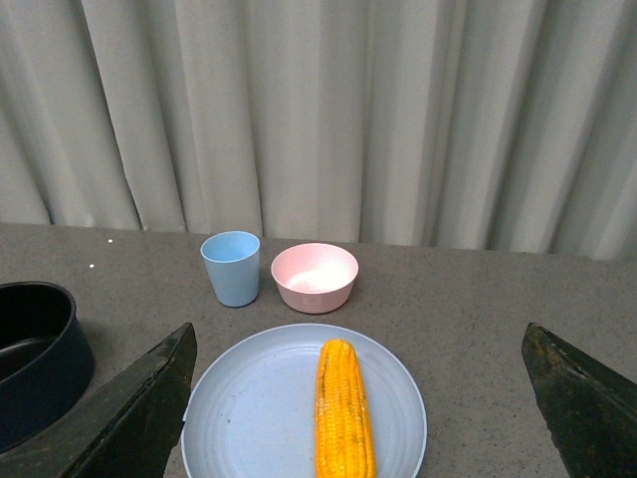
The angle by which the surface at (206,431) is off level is 39 degrees.
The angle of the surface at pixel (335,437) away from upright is 77 degrees.
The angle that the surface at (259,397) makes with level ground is 3 degrees.
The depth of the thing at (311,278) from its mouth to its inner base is 4.3 cm.
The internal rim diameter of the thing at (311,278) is 11.6 cm.
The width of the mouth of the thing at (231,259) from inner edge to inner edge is 7.3 cm.
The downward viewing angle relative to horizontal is 29 degrees.
